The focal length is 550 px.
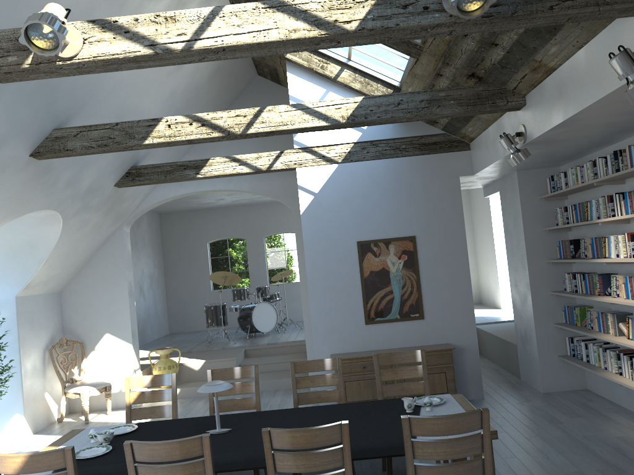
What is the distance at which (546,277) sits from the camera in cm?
682

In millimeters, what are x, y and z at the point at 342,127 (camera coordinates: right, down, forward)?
(234, -1025, 5120)

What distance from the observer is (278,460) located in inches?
116

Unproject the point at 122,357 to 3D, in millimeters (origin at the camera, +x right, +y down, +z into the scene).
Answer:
(-2892, 1785, 8181)

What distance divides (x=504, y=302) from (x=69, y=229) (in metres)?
8.59

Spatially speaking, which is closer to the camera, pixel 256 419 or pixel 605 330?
pixel 256 419

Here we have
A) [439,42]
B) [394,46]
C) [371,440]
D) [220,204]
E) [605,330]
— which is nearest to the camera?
[371,440]

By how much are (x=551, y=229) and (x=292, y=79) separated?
3743 millimetres

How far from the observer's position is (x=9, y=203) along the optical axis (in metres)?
5.37

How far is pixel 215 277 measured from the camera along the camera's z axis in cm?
1087

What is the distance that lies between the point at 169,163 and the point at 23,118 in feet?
8.17

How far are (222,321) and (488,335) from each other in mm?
4872

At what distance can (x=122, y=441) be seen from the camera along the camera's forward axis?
387cm

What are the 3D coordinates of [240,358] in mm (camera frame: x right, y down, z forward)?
(-1295, 2050, 9298)

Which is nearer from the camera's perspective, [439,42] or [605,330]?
[439,42]

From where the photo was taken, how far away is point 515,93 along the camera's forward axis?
496 cm

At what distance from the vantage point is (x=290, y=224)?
43.9 feet

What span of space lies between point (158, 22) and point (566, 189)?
4760mm

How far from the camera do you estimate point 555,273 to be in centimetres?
682

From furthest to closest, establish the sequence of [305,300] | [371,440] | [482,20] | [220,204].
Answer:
[220,204], [305,300], [371,440], [482,20]

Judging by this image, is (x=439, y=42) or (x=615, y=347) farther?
(x=615, y=347)

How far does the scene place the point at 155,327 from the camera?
1235 centimetres

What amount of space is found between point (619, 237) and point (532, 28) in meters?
2.46
